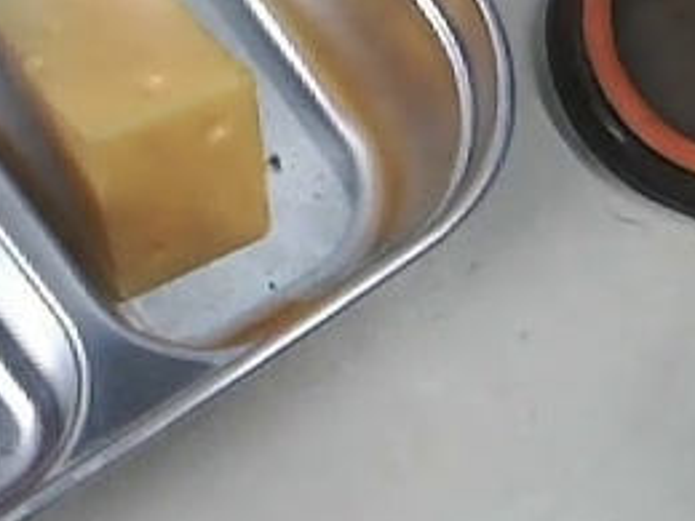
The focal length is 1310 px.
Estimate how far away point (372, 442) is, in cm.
27.6
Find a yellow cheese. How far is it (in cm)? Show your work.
Location: (145, 105)
Edges: (54, 142), (247, 70)
Apparent size = √((247 - 54)² + (142 - 70)²) = 206 px
Actual size ≈ 3.6 cm
Distance from the camera = focal length · actual size / apparent size = 1310 · 3.6 / 206 = 22.9 cm
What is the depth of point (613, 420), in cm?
29.4
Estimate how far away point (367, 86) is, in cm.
28.1
